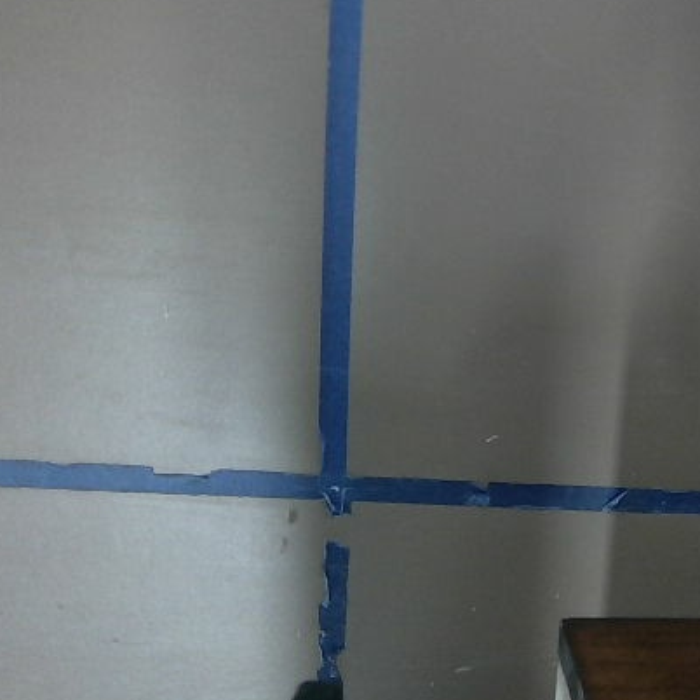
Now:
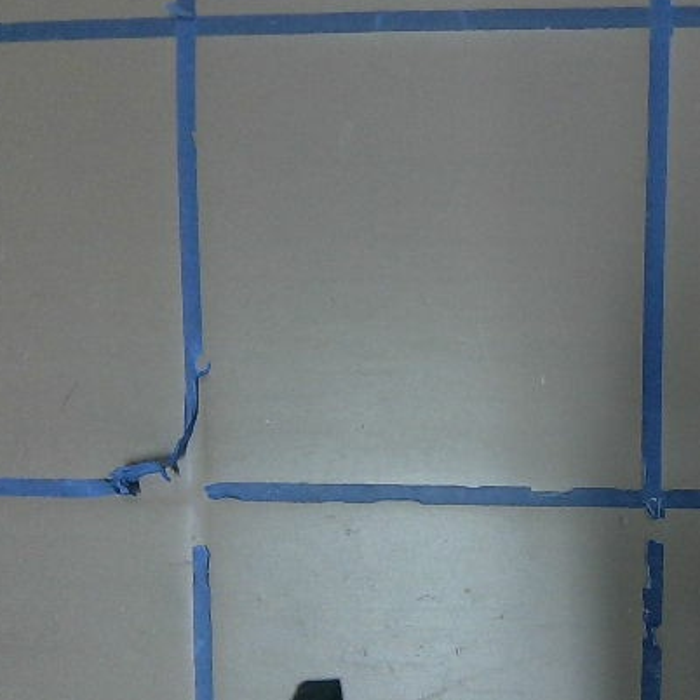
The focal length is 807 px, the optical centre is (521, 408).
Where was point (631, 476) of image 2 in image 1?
[302, 457]
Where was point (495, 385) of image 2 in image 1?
[88, 313]
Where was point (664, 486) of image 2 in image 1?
[350, 472]
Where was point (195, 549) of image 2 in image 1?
out of view
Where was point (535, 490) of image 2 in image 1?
[159, 472]
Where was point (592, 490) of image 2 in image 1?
[245, 474]
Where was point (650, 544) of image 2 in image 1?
[329, 547]
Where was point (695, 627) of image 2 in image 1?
[389, 653]
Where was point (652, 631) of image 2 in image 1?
[330, 658]
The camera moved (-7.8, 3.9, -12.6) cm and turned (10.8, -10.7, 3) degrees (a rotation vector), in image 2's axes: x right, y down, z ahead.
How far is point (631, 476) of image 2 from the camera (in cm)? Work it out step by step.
Match in image 1: (302, 457)
Lens distortion: small
Without the rotation = (302, 457) rotated by (-10.8, 10.7, -3) degrees = (461, 617)
Shift in x = 461 − 631 = -170 px
Pixels from centre = 461 − 521 = -60 px
Depth = (focal length × move right − pixels from centre × move ahead) ÷ shift = (807 × (-7.8) − (-60) × (-12.6)) ÷ (-170) = (-6294.6 − 756) ÷ (-170) = -7050.6 ÷ (-170) = 41.5 cm
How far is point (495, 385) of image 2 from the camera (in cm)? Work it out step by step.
Match in image 1: (88, 313)
Lens distortion: small
Without the rotation = (88, 313) rotated by (-10.8, 10.7, -3) degrees = (267, 485)
Shift in x = 267 − 495 = -228 px
Pixels from centre = 267 − 521 = -254 px
Depth = (focal length × move right − pixels from centre × move ahead) ÷ shift = (807 × (-7.8) − (-254) × (-12.6)) ÷ (-228) = (-6294.6 − 3200.4) ÷ (-228) = -9495 ÷ (-228) = 41.6 cm
